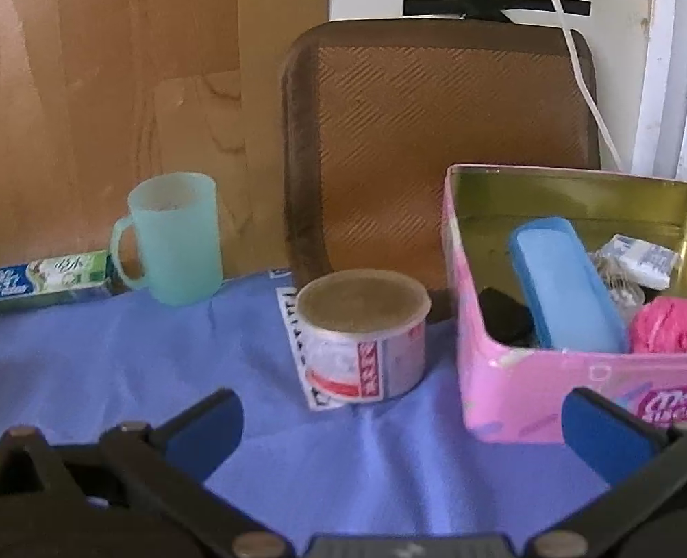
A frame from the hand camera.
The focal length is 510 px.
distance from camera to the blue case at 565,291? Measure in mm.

313

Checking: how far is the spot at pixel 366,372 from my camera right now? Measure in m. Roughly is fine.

0.31

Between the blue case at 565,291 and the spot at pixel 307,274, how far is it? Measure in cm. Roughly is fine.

25

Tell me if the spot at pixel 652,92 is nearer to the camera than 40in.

Yes

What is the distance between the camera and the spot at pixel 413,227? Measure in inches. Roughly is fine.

21

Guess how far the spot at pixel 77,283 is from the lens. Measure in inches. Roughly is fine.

18

